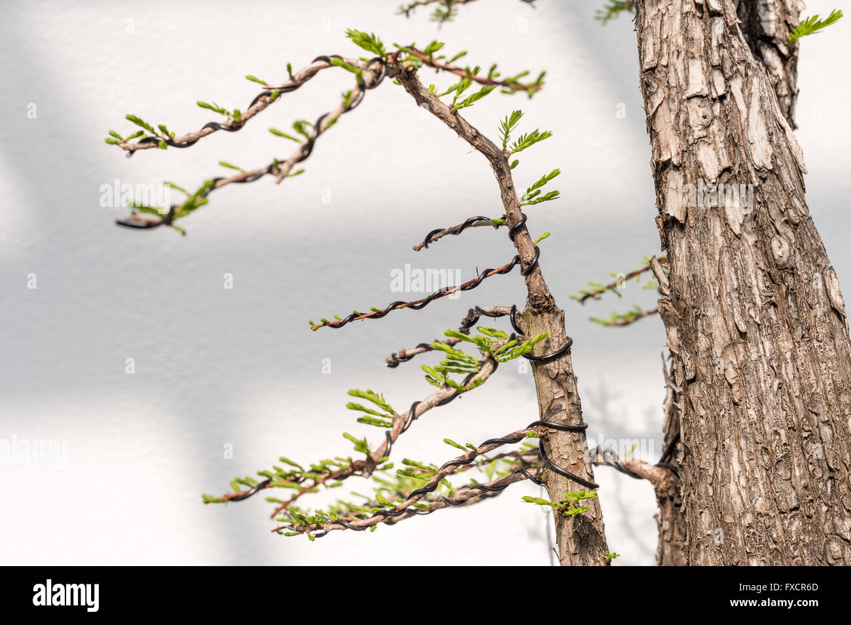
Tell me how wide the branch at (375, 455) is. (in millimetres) 7
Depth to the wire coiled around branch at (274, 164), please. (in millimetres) 280
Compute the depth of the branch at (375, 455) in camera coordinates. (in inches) 12.7
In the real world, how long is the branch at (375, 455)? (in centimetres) 16.1
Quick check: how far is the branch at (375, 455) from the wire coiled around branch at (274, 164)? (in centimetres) 14.3
